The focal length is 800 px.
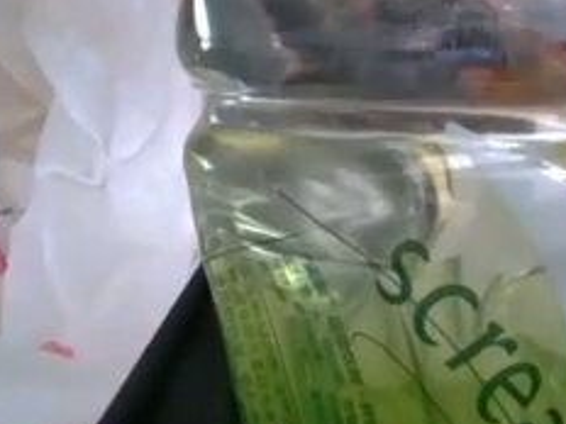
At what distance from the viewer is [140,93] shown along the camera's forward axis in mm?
387

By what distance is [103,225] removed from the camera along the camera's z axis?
35.2 cm

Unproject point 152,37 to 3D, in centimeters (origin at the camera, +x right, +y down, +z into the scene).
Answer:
(-5.6, -7.8, 38.2)

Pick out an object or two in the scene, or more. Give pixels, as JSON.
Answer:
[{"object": "bottle", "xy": [476, 300]}]

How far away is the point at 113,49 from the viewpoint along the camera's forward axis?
38.2 centimetres

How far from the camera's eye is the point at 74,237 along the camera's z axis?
34.5cm

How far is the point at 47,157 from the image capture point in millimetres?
365

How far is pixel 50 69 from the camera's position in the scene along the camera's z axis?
37.9cm

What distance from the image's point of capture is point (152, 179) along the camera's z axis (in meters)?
0.38

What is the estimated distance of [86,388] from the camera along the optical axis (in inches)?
9.52
